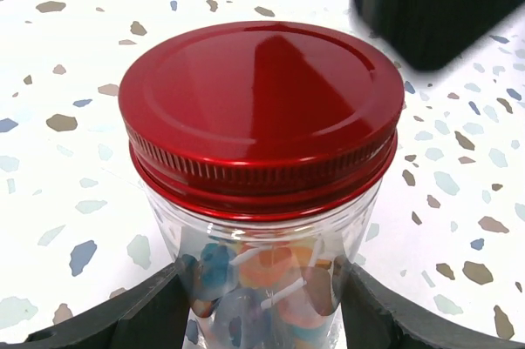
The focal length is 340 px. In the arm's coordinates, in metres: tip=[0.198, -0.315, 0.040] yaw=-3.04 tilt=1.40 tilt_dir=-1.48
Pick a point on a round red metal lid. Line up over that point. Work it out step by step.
Round red metal lid: pixel (262, 96)
Going straight down, the gripper lands at: (265, 267)
Error right in the picture: about -0.008 m
Error up in the picture: about -0.001 m
Picture right, in the arm's axes = (cos(yaw), sin(yaw)) = (cos(-3.04), sin(-3.04)) = (-0.995, -0.101)
Picture up, in the arm's axes = (-sin(yaw), cos(yaw)) = (0.101, -0.995)
Move = error right * picture right + error up * picture up = -0.008 * (-0.995, -0.101) + (-0.001) * (0.101, -0.995) = (0.008, 0.002) m
Goal = tip + move = (0.198, -0.315) + (0.008, 0.002) = (0.206, -0.313) m
Length of the move = sqrt(0.008^2 + 0.002^2) = 0.008 m
Lined up before moving (within 0.02 m)? 0.008 < 0.02, so yes
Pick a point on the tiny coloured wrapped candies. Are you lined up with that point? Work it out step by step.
Tiny coloured wrapped candies: pixel (262, 284)
Going straight down, the gripper lands at: (265, 267)
Error right in the picture: about -0.005 m
Error up in the picture: about -0.028 m
Picture right, in the arm's axes = (cos(yaw), sin(yaw)) = (cos(-3.04), sin(-3.04)) = (-0.995, -0.101)
Picture up, in the arm's axes = (-sin(yaw), cos(yaw)) = (0.101, -0.995)
Move = error right * picture right + error up * picture up = -0.005 * (-0.995, -0.101) + (-0.028) * (0.101, -0.995) = (0.002, 0.028) m
Goal = tip + move = (0.198, -0.315) + (0.002, 0.028) = (0.200, -0.287) m
Length of the move = sqrt(0.002^2 + 0.028^2) = 0.028 m
Lined up (within 0.02 m)? 0.028 >= 0.02, so no
